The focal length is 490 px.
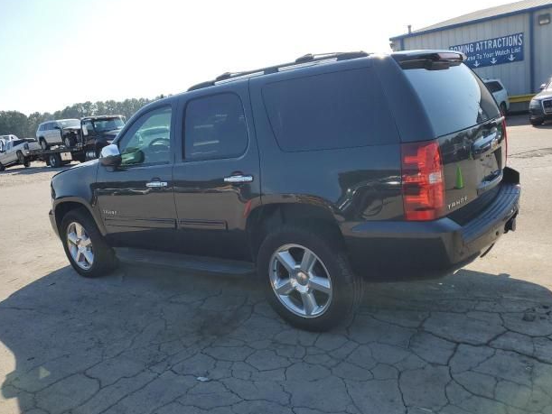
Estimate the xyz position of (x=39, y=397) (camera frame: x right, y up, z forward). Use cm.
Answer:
(-153, -123, 318)

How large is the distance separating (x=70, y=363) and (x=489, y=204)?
330 cm

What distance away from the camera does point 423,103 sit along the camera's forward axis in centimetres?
305

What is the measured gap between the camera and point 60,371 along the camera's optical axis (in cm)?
350

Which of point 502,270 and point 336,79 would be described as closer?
point 336,79

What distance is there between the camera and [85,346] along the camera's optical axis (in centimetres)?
384

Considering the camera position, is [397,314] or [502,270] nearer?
[397,314]

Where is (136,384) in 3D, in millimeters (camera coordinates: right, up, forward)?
(-902, -1154, 3199)

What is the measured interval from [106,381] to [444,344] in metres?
2.26

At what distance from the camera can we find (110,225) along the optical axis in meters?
5.03

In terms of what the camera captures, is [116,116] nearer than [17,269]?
No

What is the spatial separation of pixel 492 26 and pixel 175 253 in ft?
74.8

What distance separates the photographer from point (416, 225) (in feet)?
9.82

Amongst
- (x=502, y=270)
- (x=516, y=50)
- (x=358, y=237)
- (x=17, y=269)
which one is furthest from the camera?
(x=516, y=50)

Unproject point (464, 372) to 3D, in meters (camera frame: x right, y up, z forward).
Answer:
(1.12, -0.98, 2.91)

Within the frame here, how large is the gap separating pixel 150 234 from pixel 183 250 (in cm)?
44

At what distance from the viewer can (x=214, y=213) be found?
4.00 m

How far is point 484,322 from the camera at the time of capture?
3.48 metres

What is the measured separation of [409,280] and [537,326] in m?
0.97

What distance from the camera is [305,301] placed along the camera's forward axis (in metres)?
3.61

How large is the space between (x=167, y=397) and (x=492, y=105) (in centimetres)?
329

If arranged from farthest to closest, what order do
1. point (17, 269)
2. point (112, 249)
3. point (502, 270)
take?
point (17, 269) → point (112, 249) → point (502, 270)

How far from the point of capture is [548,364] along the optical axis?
287 centimetres
